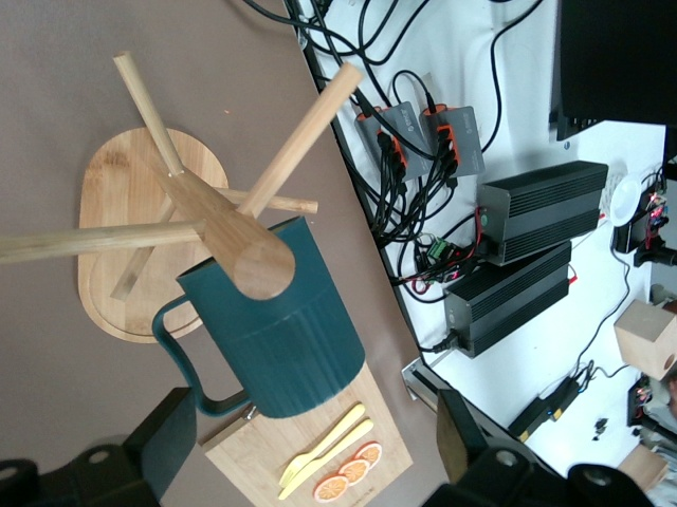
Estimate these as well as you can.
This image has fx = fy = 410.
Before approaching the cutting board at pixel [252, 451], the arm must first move 11 cm to the left and 23 cm down.
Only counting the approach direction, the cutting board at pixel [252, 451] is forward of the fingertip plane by 36 cm.
